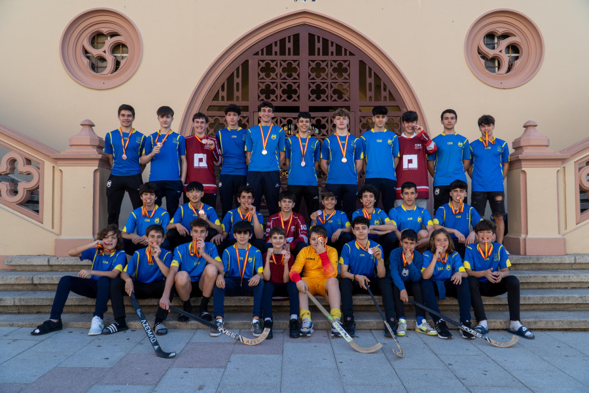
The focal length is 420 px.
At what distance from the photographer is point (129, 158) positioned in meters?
5.29

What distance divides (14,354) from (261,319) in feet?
6.78

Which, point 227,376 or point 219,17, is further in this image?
point 219,17

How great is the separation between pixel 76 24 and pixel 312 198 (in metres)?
5.13

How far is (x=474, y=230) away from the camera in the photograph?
452 centimetres

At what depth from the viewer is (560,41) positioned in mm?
6969

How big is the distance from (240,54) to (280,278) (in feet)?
13.9

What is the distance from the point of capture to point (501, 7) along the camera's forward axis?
22.6 ft

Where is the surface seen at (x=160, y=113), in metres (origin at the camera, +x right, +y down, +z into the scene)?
(-1.67, -1.03, 5.20)

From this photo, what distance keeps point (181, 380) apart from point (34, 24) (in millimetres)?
6833

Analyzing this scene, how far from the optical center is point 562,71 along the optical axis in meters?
6.98

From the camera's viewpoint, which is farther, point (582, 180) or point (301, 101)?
point (301, 101)

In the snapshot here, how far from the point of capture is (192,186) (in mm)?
4867

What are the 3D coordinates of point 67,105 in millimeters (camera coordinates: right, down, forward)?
(-3814, -1531, 7027)

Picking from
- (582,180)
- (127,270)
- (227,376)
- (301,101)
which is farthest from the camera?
(301,101)

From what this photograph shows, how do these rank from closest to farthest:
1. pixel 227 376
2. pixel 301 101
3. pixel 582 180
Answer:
pixel 227 376
pixel 582 180
pixel 301 101

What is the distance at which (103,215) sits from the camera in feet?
17.9

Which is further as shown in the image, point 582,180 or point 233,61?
point 233,61

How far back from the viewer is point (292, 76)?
699 centimetres

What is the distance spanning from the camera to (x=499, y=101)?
6.94 metres

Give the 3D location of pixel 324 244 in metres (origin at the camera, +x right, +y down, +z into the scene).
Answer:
(0.30, 0.49, 4.27)

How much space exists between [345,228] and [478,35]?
4.49 meters

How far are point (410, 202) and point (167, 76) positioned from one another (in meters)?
4.52
